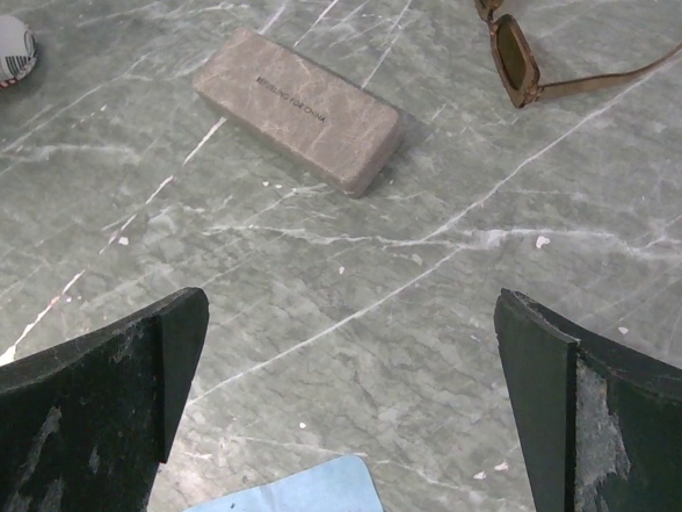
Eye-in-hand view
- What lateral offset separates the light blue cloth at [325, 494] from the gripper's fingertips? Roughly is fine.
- left: 2 cm
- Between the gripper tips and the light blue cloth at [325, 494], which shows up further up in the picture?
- the gripper tips
